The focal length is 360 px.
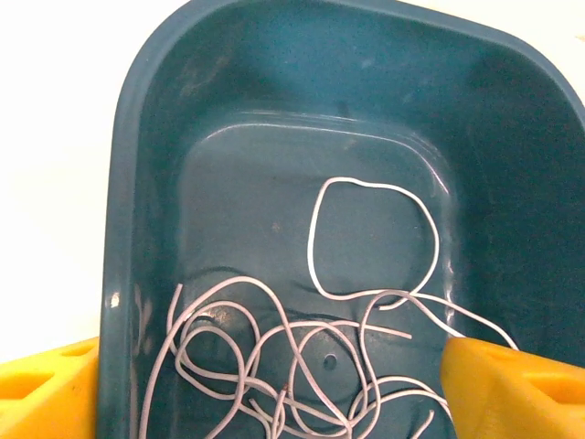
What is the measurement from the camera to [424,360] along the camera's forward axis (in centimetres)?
17.0

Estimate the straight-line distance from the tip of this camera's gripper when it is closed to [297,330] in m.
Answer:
0.063

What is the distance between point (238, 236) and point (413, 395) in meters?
0.110

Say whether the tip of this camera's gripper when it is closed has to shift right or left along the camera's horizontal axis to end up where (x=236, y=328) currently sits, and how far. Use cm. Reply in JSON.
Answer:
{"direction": "left", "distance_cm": 2.1}

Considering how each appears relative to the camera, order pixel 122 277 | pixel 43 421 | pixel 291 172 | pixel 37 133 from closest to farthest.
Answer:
pixel 43 421 < pixel 122 277 < pixel 37 133 < pixel 291 172

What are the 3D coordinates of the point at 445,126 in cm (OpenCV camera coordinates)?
(7.7, -4.6, 17.3)

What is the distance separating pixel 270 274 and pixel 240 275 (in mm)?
13

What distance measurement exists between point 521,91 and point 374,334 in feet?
0.390

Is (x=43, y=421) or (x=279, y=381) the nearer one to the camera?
(x=43, y=421)

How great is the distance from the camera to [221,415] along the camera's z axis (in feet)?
0.469

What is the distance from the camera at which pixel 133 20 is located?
0.149 m

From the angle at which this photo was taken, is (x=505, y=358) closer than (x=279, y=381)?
Yes

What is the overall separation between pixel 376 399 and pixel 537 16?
252 millimetres

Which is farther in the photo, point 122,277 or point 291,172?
point 291,172

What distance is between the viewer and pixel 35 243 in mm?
130

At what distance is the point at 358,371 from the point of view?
15.9 cm

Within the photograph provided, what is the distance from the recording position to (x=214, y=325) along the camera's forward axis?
14.6 centimetres

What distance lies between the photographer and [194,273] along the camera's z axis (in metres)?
0.147

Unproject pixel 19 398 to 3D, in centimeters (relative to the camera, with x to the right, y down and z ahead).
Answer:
(-5.5, 3.6, 7.3)

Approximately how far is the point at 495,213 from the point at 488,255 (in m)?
0.020

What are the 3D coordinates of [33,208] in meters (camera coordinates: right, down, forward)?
(-0.093, -0.005, 0.131)

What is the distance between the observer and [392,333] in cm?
16.7

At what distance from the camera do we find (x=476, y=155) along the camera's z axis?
0.171 metres

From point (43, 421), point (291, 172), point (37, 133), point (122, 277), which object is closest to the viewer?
point (43, 421)

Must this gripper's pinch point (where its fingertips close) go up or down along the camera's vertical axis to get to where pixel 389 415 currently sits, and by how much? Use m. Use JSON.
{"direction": "down", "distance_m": 0.053}

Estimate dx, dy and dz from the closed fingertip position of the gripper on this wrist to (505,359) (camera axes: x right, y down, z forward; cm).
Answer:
(4.7, -0.5, -1.7)

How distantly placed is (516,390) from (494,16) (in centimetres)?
23.2
